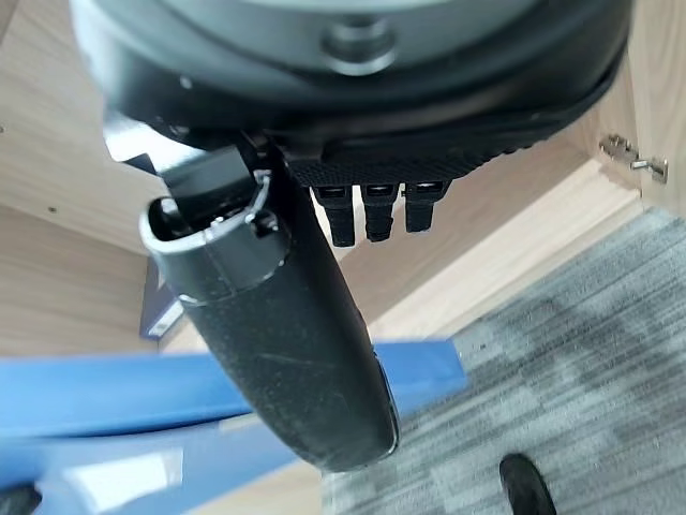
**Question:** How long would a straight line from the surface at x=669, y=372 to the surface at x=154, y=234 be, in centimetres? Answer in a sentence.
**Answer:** Taking depth into account, the surface at x=669, y=372 and the surface at x=154, y=234 are 75.2 centimetres apart.

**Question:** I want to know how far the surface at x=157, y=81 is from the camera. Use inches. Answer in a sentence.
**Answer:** Looking through the camera, the surface at x=157, y=81 is about 2.0 inches away.

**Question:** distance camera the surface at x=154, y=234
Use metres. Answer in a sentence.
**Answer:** Seen from the camera, the surface at x=154, y=234 lies at a depth of 0.074 metres.

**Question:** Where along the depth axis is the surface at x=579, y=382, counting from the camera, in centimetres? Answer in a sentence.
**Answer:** The surface at x=579, y=382 has a depth from the camera of 59.5 centimetres.

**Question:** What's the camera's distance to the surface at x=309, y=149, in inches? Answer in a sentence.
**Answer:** Looking through the camera, the surface at x=309, y=149 is about 2.4 inches away.

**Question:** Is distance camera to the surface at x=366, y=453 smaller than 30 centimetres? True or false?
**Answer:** true

